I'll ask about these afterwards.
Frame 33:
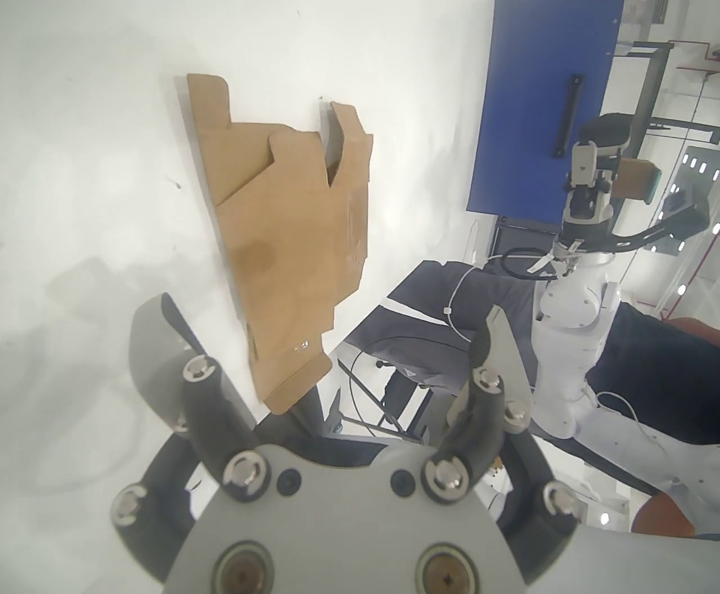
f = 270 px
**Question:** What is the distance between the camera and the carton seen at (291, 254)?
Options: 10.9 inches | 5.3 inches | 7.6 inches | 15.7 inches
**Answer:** 7.6 inches

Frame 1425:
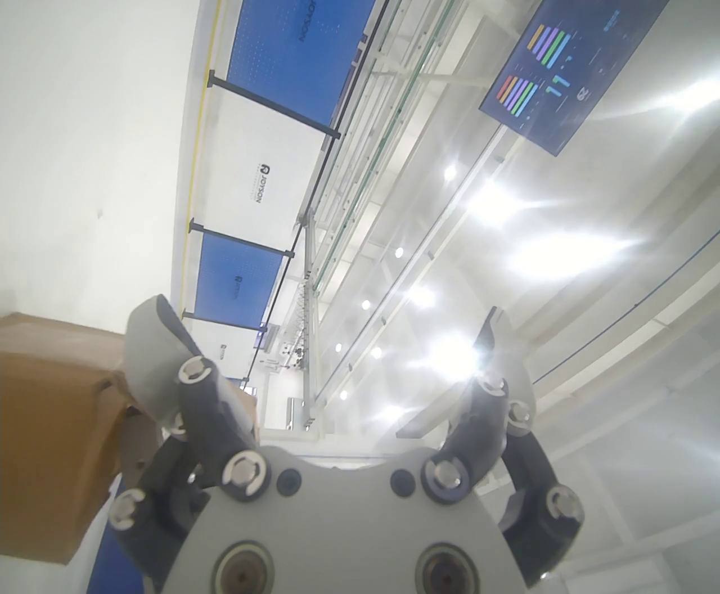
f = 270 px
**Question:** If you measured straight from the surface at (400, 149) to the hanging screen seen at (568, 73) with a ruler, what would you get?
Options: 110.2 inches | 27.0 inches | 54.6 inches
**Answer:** 110.2 inches

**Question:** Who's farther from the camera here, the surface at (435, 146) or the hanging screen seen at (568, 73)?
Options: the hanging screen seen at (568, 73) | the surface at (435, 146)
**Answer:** the surface at (435, 146)

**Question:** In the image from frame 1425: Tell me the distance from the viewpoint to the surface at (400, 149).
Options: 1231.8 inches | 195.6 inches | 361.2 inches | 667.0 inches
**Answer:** 195.6 inches

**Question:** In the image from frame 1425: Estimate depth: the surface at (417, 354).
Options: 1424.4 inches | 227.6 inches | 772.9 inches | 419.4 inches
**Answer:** 227.6 inches

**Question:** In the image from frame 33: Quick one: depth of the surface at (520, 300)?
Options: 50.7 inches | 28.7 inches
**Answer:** 28.7 inches

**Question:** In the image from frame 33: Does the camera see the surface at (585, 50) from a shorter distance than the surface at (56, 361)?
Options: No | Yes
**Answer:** No

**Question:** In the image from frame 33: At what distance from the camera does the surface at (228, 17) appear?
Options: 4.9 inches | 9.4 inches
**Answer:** 4.9 inches

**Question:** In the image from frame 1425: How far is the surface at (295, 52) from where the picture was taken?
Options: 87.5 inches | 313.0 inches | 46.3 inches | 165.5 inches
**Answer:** 87.5 inches

